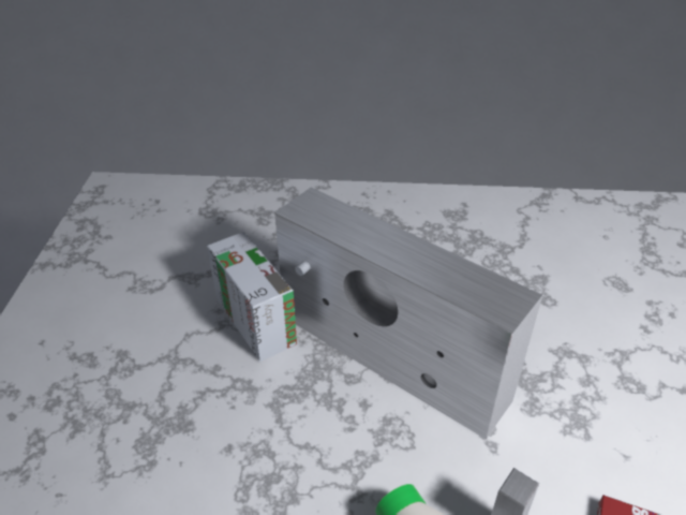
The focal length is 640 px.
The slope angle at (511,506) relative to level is 89°.
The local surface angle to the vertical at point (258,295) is 90°.
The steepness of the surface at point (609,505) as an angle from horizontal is 0°.
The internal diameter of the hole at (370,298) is 0.05 m.
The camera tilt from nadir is 49°.
